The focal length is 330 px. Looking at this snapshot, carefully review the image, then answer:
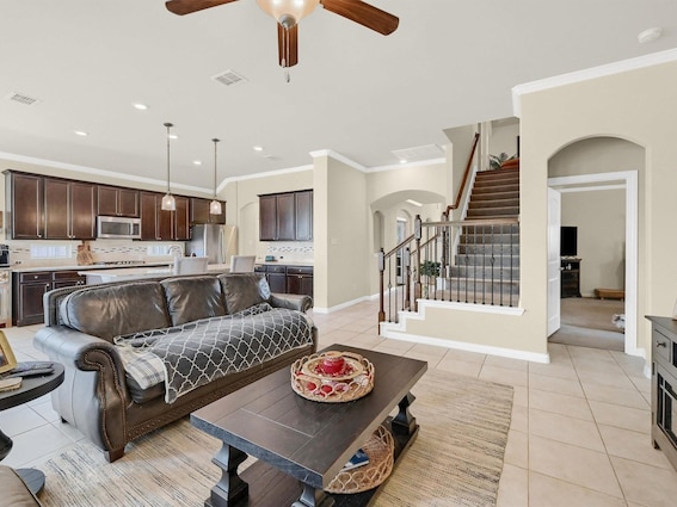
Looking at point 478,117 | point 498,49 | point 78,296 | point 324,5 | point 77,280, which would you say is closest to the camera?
point 324,5

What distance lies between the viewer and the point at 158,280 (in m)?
3.05

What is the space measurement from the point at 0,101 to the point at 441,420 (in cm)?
555

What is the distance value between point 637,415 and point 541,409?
2.10ft

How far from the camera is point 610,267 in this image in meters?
7.56

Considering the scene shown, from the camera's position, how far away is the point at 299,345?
3.21m

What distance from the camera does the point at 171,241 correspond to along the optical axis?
25.2 feet

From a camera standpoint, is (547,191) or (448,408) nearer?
(448,408)

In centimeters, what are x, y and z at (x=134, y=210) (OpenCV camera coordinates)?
(-422, -88, 678)

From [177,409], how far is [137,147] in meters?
4.81

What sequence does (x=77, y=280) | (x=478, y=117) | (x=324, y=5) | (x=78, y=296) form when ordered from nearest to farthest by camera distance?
(x=324, y=5) < (x=78, y=296) < (x=478, y=117) < (x=77, y=280)

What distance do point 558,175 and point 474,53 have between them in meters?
1.88

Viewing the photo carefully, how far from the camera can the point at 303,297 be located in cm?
373

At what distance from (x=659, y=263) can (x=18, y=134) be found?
7.83m

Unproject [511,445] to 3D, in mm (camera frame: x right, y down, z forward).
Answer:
(1096, 1220, 2134)

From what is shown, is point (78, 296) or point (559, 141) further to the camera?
point (559, 141)

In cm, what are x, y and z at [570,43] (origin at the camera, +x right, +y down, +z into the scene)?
(196, -178, 287)

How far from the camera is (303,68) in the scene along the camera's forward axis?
10.4 ft

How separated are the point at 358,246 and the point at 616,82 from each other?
15.1 ft

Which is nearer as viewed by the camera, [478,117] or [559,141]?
[559,141]

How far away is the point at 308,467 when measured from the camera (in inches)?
47.0

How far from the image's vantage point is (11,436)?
86.1 inches

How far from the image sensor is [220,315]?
10.8ft
